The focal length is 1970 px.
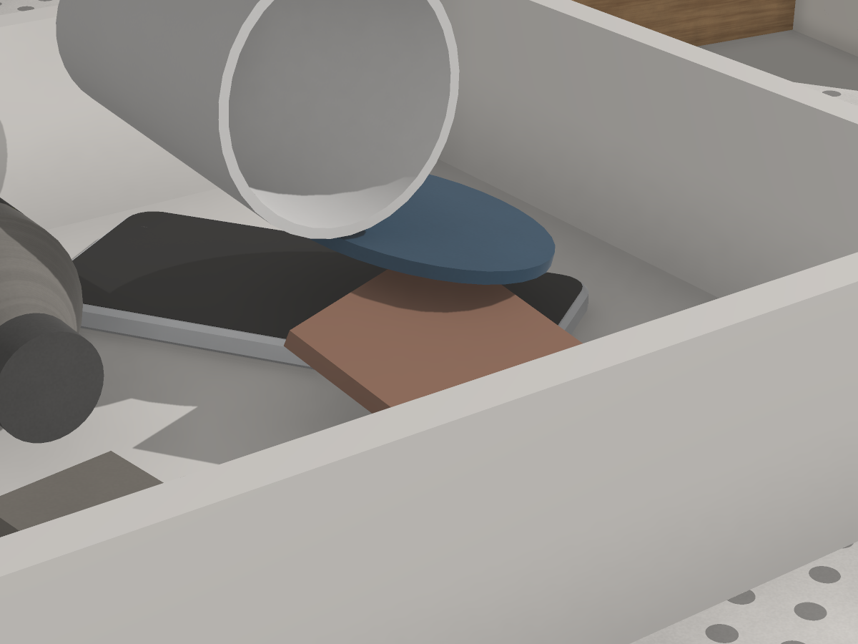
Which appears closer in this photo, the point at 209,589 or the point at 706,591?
the point at 209,589

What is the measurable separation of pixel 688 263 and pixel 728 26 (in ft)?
10.168

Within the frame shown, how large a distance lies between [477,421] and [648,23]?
322.0 cm

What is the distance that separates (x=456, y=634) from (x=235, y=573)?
0.064 m

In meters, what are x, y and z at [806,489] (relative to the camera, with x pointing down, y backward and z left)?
(0.040, -0.474, -0.091)

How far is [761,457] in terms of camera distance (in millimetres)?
459

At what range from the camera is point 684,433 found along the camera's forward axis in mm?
438

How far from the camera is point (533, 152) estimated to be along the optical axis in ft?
2.221

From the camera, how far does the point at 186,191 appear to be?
68.7cm

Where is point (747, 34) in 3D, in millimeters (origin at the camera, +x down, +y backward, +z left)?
(-536, -3674, -594)

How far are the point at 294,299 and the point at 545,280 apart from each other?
0.078 m

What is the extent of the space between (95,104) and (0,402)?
194 millimetres

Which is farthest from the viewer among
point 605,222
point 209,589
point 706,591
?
point 605,222

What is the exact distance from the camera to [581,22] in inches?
25.17

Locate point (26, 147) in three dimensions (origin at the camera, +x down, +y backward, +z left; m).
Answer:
(-0.057, -0.642, 0.131)

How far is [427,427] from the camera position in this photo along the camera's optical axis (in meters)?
0.390

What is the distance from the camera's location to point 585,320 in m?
0.602

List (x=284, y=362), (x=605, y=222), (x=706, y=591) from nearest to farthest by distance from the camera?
(x=706, y=591) → (x=284, y=362) → (x=605, y=222)

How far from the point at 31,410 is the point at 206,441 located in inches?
2.29

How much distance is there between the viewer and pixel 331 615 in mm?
391

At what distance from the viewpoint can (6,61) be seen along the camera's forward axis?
627 mm

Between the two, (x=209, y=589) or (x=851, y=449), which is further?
(x=851, y=449)

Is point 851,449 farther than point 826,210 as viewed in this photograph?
No
